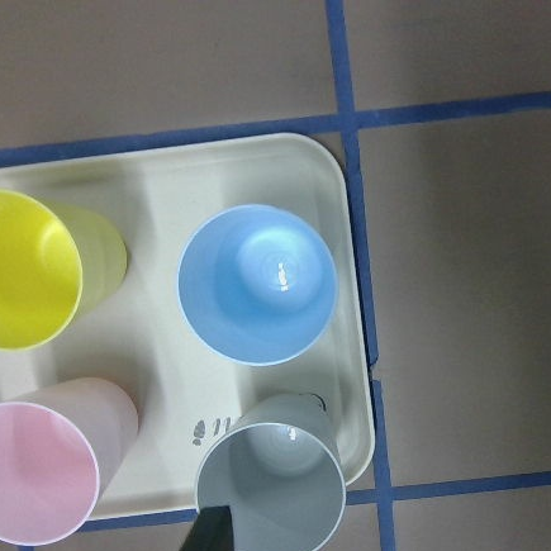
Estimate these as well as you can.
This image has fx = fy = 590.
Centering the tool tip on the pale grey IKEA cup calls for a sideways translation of 71 mm left.
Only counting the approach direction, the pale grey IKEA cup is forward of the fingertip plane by 210 mm.
